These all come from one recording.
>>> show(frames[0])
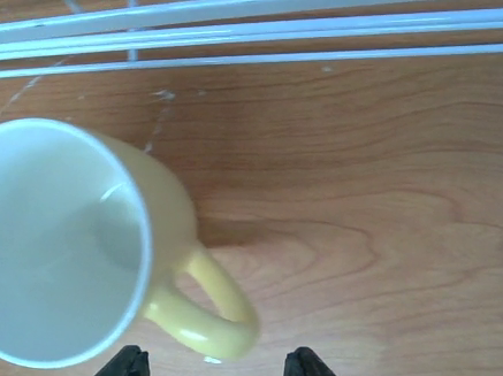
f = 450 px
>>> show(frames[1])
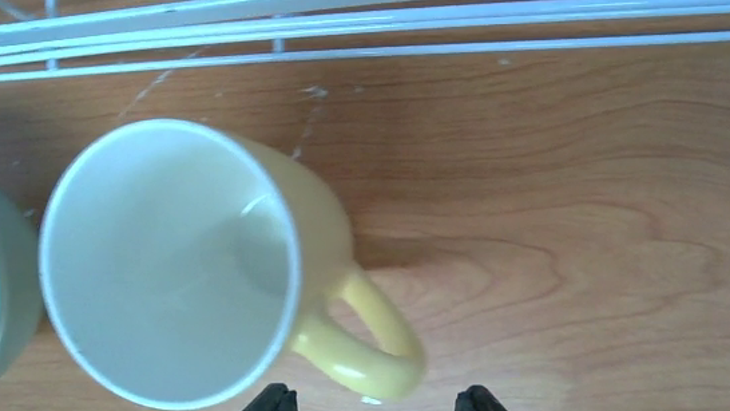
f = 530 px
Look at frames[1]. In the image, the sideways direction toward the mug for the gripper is left.
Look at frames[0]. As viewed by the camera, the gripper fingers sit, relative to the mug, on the right.
